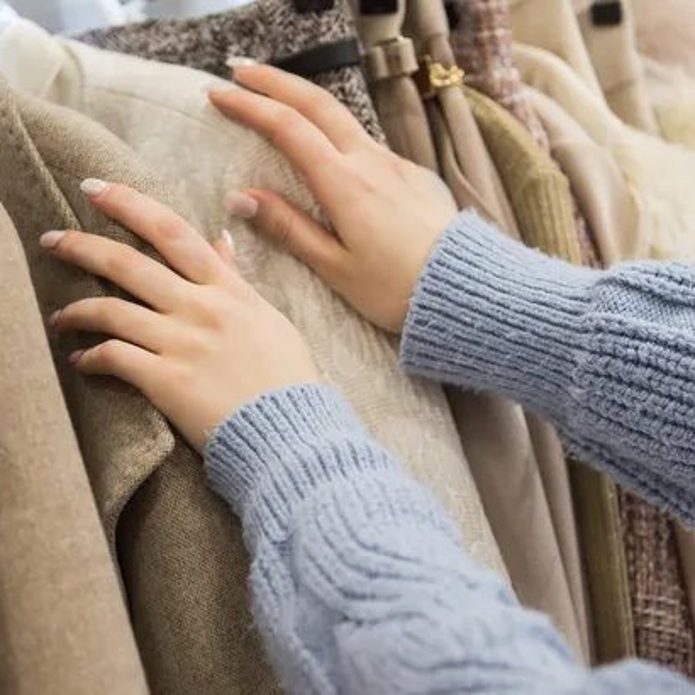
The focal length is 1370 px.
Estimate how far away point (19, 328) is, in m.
0.67
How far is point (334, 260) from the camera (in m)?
0.83
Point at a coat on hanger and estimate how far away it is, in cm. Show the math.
Position in the image: (266, 266)
Endpoints: (27, 22), (500, 572)
Span in pixels = sqrt((500 - 27)**2 + (572 - 22)**2) = 725 px
True span ~ 45.0 cm
Distance from the camera = focal length * true span / span in pixels = 1370 * 45.0 / 725 = 85.0 cm
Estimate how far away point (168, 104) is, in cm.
85.1
